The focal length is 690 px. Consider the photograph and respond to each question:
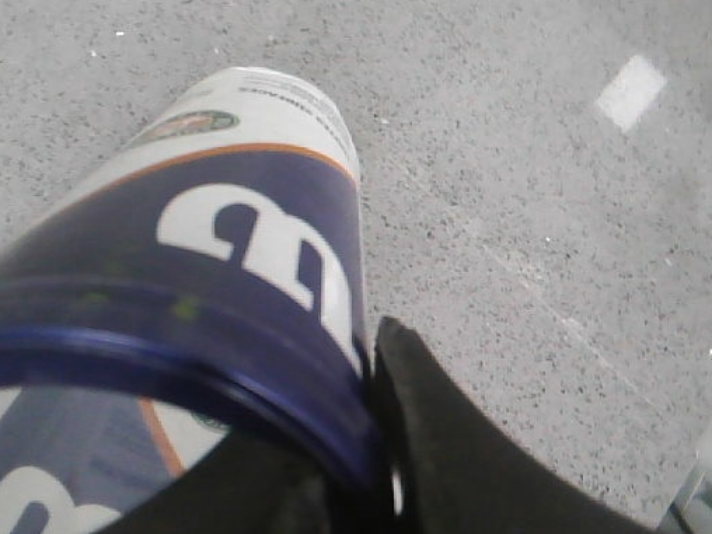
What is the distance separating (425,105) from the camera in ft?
1.16

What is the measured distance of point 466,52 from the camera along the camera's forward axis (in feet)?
1.20

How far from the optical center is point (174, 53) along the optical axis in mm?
323

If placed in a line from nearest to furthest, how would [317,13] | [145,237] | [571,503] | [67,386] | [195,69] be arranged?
[571,503] < [67,386] < [145,237] < [195,69] < [317,13]

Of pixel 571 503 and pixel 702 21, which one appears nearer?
pixel 571 503

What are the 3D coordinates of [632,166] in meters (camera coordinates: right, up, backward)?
(0.153, 0.056, -0.381)

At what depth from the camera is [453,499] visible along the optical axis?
6.5 centimetres

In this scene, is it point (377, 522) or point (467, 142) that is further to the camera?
point (467, 142)

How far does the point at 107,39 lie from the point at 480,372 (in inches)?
9.19

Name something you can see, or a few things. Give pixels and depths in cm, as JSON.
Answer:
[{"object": "round green-red logo", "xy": [184, 128], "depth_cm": 16.1}]

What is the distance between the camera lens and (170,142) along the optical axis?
0.487ft

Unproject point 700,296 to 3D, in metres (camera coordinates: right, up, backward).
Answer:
(0.184, -0.015, -0.375)

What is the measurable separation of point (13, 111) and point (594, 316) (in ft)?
0.95

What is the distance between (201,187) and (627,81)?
0.34 meters

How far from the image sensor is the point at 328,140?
0.644ft

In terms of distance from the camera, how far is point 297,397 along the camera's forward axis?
8.8cm

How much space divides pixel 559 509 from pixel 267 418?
0.04 m

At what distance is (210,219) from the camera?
0.12 m
